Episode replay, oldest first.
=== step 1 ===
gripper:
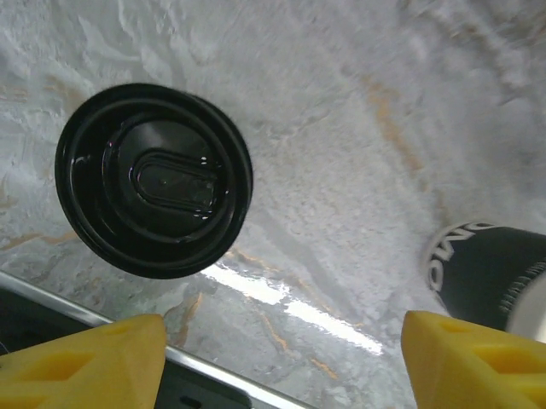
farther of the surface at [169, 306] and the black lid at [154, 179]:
the surface at [169, 306]
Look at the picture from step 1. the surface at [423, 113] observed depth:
0.22m
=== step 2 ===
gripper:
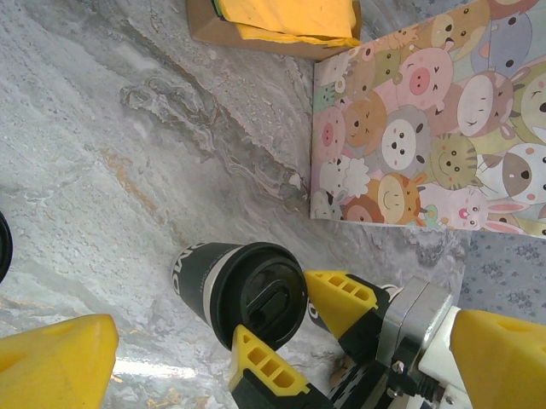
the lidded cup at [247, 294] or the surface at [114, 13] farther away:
the surface at [114, 13]
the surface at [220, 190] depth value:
0.37m
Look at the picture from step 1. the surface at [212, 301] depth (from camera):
0.23m
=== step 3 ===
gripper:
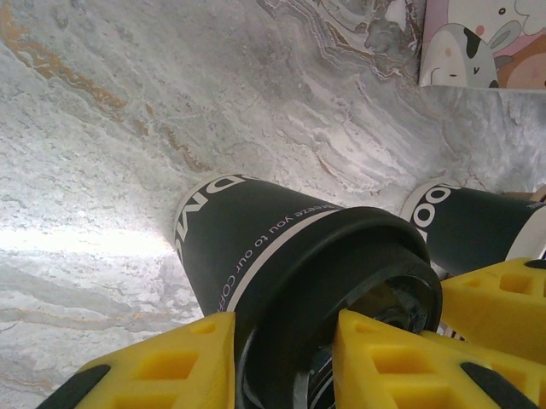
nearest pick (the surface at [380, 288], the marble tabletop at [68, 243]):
the surface at [380, 288]
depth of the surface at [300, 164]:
0.22m
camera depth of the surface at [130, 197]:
0.17m
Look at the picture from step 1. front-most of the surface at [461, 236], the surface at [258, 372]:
the surface at [461, 236]
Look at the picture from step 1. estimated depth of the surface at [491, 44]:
0.21m
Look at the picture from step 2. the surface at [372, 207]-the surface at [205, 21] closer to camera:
the surface at [205, 21]
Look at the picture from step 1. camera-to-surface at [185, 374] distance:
0.24m
